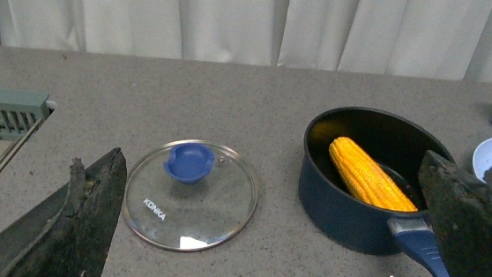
<question>Would you say the pot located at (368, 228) is less than 70 cm from the gripper's fingertips? Return a boolean.</question>
<answer>true</answer>
